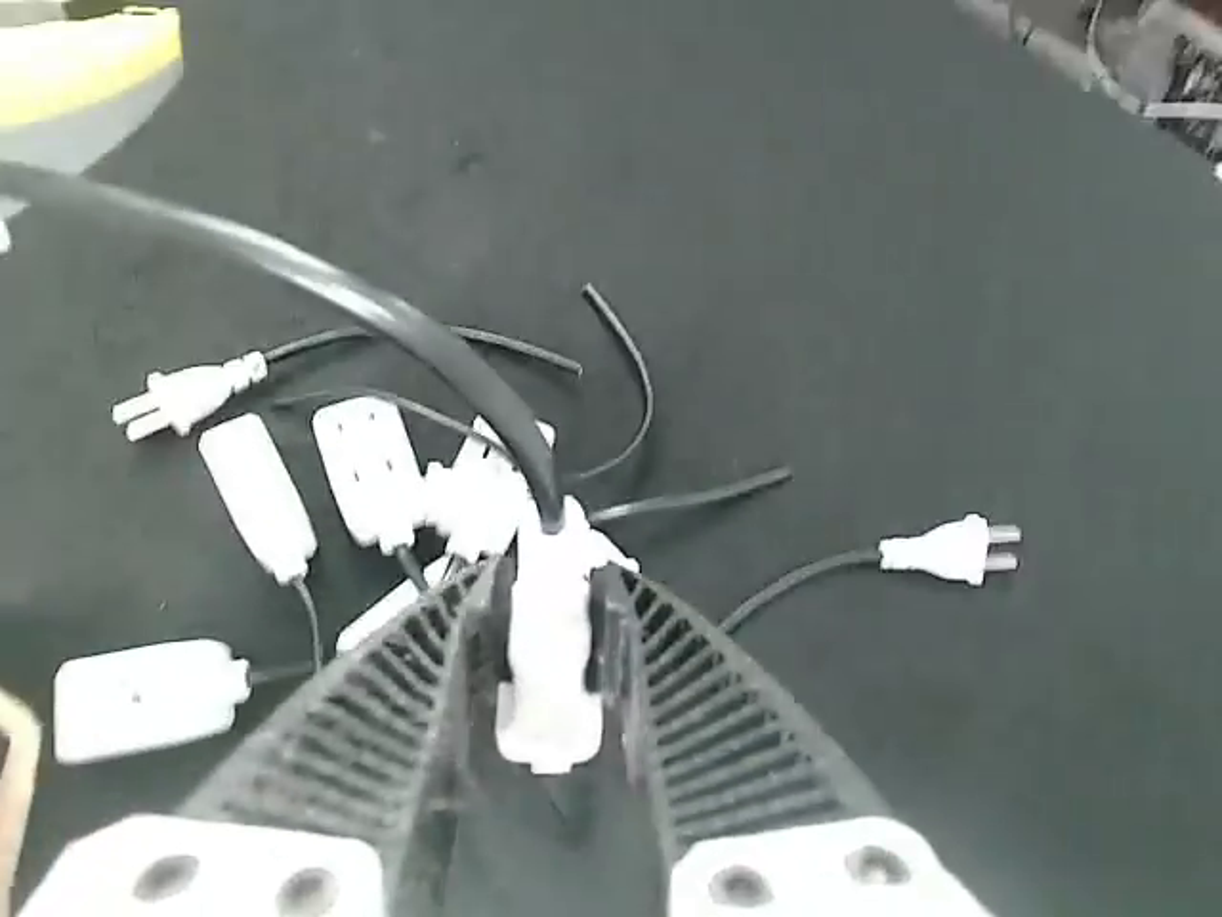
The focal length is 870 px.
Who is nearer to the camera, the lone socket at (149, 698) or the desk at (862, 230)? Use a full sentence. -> Of the lone socket at (149, 698) and the desk at (862, 230), the lower depth value goes to the lone socket.
